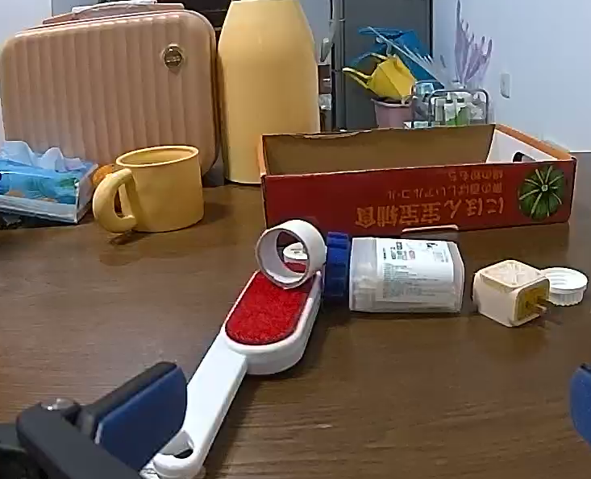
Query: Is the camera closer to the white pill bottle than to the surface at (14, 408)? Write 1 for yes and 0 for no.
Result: 0
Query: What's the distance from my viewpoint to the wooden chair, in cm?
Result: The camera can't see the wooden chair from here.
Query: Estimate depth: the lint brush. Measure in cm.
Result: Depth: 37.0 centimeters.
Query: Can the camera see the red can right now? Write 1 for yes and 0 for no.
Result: 0
